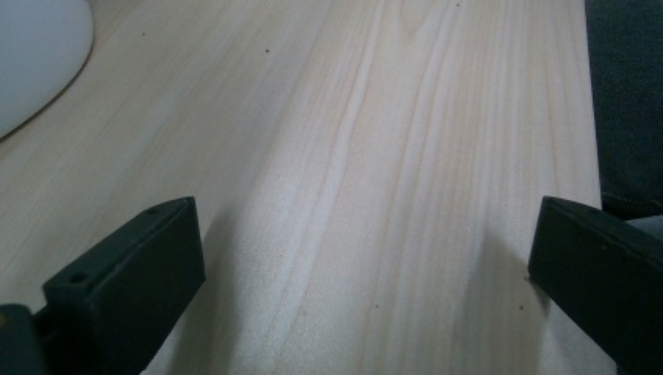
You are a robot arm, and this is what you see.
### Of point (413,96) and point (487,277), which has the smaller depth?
point (487,277)

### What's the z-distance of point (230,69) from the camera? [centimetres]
13.2

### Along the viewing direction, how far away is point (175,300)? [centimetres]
7.2

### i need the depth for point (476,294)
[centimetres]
9.5

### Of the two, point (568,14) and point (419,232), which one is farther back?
point (568,14)

